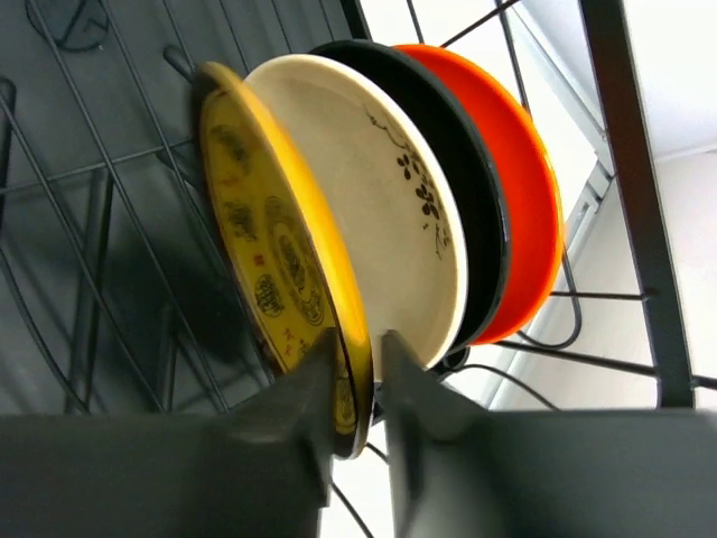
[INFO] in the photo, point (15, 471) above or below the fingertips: Below
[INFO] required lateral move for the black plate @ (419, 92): Right
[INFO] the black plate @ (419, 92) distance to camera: 16 centimetres
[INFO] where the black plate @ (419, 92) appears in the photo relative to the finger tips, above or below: Above
